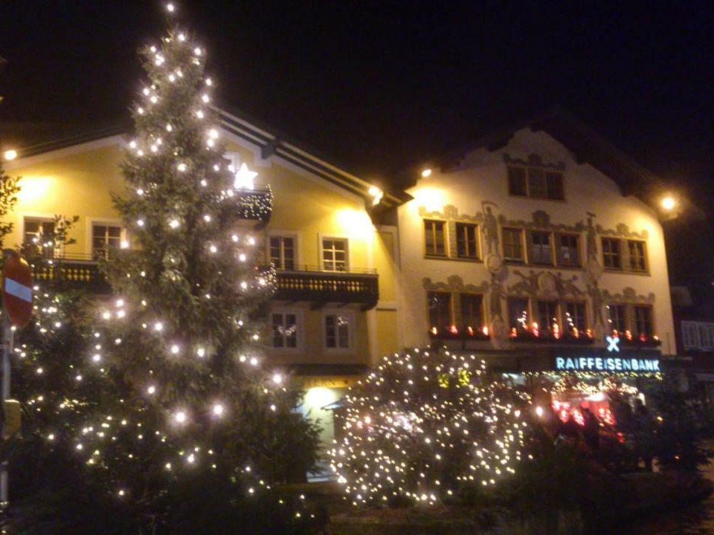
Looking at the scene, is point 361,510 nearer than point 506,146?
Yes

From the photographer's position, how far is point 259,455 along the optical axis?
11907mm

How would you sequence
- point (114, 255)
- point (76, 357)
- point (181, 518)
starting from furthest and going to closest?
point (114, 255), point (76, 357), point (181, 518)

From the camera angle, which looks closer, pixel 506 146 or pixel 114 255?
pixel 114 255

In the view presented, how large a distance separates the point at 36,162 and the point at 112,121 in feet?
7.93

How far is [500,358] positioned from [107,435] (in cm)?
2237

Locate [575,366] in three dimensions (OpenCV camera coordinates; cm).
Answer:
(760, 346, 3195)

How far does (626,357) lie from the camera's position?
33.4 meters

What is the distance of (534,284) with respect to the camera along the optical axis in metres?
33.3

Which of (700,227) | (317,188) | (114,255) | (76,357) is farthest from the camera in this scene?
(700,227)

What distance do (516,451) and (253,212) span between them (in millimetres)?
14924

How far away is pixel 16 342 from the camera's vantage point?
34.3 feet

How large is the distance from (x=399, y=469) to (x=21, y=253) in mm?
5868

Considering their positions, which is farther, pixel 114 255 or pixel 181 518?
pixel 114 255

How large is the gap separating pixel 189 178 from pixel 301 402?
3.74 m

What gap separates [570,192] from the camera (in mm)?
35477

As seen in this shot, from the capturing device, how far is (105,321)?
40.7 ft

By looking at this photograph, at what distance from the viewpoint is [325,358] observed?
28.3 meters

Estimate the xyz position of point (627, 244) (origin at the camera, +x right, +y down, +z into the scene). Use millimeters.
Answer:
(10774, -905, 36632)

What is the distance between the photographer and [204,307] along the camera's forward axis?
517 inches

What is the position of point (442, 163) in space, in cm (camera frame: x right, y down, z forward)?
(296, -358, 3149)

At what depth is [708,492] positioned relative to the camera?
59.7 ft

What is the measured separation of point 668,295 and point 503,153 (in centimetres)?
962
